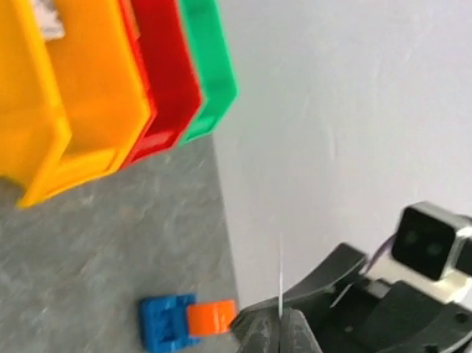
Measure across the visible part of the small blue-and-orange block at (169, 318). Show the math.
True size: about 5.8 cm
Endpoints: (167, 294), (173, 352)
Size in the image = sqrt((173 - 167)^2 + (352 - 294)^2) = 58 px
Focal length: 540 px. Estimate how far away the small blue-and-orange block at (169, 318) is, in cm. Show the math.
Distance = focal length * true size / size in the image = 540 * 5.8 / 58 = 54.0 cm
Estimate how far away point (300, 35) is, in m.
0.749
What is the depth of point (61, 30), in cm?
42.1
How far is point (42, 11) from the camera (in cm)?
40.1
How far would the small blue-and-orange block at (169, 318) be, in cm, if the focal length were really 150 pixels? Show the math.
Distance = focal length * true size / size in the image = 150 * 5.8 / 58 = 15.0 cm
